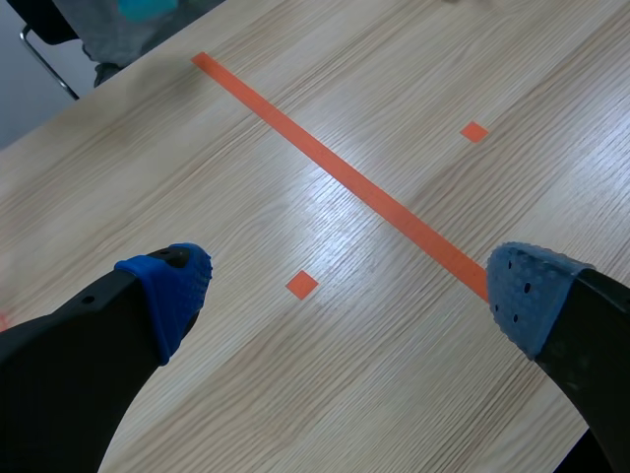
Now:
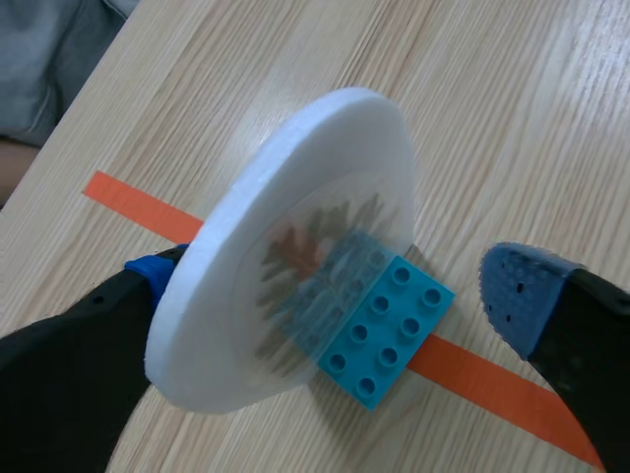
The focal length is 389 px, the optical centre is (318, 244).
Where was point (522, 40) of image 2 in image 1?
[438, 45]
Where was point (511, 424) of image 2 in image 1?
[352, 193]
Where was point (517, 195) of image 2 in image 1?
[401, 108]
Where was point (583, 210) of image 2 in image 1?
[427, 120]
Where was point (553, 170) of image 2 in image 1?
[422, 102]
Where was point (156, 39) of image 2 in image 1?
out of view
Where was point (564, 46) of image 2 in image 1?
[455, 53]
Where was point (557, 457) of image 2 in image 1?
[365, 208]
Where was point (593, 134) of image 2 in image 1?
[447, 92]
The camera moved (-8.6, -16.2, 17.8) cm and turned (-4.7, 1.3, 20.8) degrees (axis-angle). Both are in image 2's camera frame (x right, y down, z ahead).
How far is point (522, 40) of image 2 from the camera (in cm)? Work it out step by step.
Match in image 1: (438, 45)
Lens distortion: small
Without the rotation = (438, 45) rotated by (4.7, -1.3, -20.8) degrees = (347, -26)
Parallax in x = 347 − 522 = -175 px
Pixels from centre = 347 − 318 = 29 px
Depth = (focal length × move right − pixels from centre × move ahead) / parallax = (389 × (-8.6) − 29 × 17.8) / (-175) = (-3345.4 − 516.2) / (-175) = -3861.6 / (-175) = 22.1 cm
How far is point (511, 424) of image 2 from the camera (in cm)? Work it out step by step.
Match in image 1: (352, 193)
Lens distortion: small
Without the rotation = (352, 193) rotated by (4.7, -1.3, -20.8) degrees = (317, 154)
Parallax in y = 154 − 424 = -270 px
Pixels from centre = 154 − 244 = -90 px
Depth = (focal length × move down − pixels from centre × move ahead) / parallax = (389 × (-16.2) − (-90) × 17.8) / (-270) = (-6301.8 − (-1602)) / (-270) = -4699.8 / (-270) = 17.4 cm
